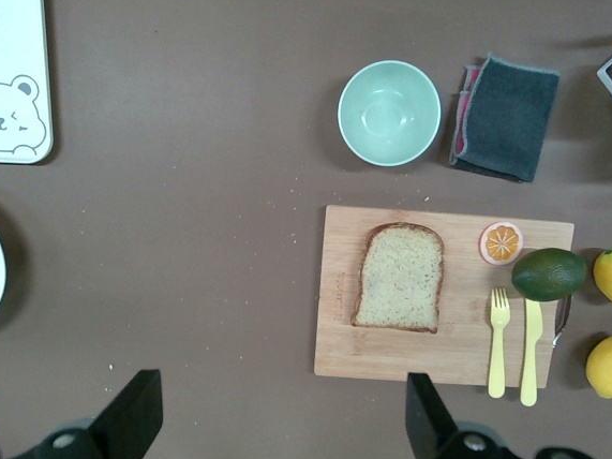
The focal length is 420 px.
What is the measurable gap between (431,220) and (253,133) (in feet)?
0.848

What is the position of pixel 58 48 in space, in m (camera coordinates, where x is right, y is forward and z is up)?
(-0.315, 0.531, 0.230)

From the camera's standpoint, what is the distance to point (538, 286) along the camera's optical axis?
496 mm

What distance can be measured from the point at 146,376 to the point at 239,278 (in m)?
0.431

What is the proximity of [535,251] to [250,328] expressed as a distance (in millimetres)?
390

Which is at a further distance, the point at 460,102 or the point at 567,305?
the point at 567,305

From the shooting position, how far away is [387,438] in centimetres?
60.4

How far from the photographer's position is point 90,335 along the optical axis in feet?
1.941

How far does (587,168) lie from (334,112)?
1.129ft

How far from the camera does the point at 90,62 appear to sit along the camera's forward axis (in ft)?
1.749

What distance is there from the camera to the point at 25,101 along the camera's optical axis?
53.9 cm

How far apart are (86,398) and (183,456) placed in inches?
6.56

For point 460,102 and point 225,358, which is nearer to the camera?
point 460,102

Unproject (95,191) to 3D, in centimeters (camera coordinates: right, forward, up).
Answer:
(-28.1, 55.9, 5.1)

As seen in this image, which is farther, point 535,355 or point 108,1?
point 535,355

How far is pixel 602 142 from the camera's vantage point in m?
0.532

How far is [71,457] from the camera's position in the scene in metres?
0.100

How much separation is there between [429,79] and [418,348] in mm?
350

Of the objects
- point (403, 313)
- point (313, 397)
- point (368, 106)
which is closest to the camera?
point (368, 106)

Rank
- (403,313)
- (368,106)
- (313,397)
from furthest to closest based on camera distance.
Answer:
(313,397) → (403,313) → (368,106)

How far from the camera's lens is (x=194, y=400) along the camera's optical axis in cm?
60.3

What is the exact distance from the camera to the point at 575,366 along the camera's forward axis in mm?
579

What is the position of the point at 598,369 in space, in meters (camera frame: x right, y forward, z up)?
(0.396, 0.546, -0.189)
